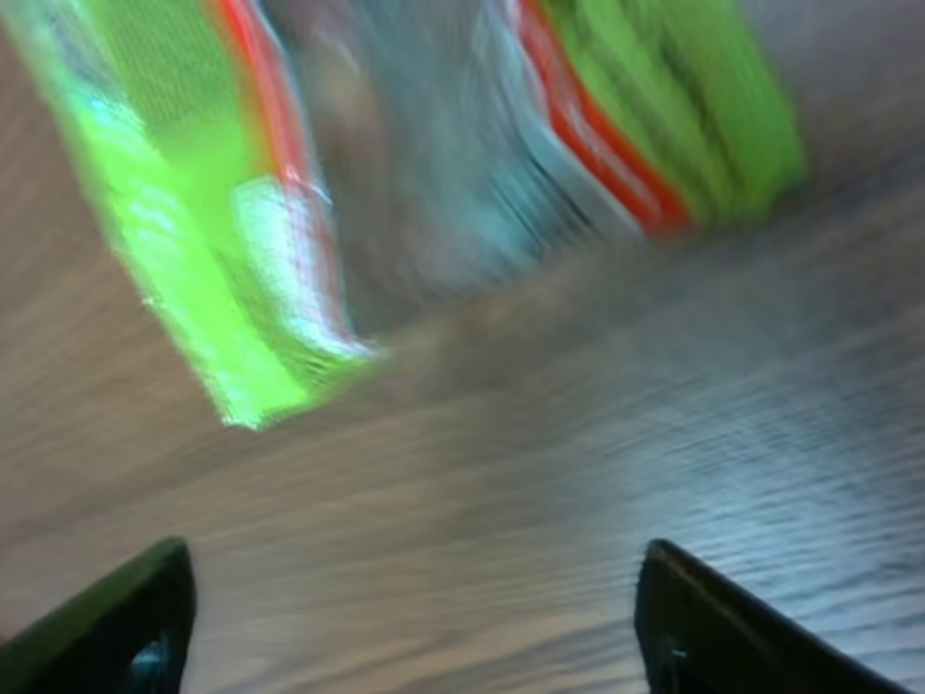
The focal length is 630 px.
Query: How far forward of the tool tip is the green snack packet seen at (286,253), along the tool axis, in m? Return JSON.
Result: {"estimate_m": 0.096}
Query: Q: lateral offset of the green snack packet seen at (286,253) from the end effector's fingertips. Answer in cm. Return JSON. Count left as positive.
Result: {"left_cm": 3.6}
